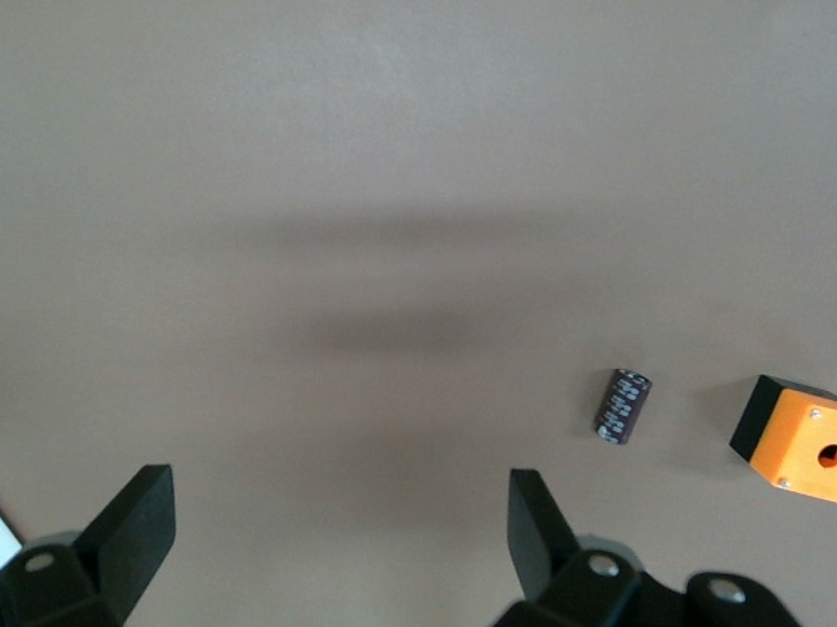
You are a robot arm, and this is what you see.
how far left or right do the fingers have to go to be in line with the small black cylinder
Right by 22.2 cm.
